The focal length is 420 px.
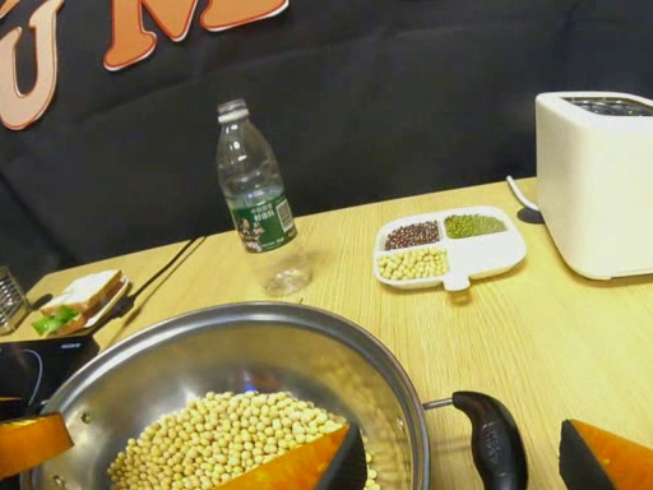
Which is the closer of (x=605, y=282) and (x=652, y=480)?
(x=652, y=480)

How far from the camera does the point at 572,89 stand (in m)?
0.550

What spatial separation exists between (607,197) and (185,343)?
34.1cm

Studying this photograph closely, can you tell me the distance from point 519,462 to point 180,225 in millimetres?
746

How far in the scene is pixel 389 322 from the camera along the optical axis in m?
0.341

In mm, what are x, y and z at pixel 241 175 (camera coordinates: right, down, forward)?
(-84, -74, 384)

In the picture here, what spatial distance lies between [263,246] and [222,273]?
15.0 centimetres

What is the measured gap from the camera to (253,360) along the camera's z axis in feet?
0.923

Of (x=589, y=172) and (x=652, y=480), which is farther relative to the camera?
(x=589, y=172)

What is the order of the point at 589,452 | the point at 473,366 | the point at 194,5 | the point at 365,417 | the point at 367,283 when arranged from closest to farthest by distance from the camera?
the point at 589,452 → the point at 365,417 → the point at 473,366 → the point at 367,283 → the point at 194,5

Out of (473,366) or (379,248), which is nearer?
(473,366)

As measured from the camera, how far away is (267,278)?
0.435 meters

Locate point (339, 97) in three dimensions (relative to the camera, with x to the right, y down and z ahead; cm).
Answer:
(0.9, -26.5, 62.2)

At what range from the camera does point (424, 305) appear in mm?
347

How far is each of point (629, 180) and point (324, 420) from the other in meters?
0.287

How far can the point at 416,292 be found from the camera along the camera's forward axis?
0.368 m

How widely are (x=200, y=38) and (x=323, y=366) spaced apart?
63.2 centimetres

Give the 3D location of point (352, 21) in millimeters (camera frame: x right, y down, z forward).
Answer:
(12, -397, 561)

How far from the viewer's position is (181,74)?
62.8 cm

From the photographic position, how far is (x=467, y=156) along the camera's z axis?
63.7 centimetres

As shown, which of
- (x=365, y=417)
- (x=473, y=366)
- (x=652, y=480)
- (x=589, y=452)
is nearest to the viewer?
(x=652, y=480)

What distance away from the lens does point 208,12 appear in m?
0.571

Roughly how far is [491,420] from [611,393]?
5.06 inches
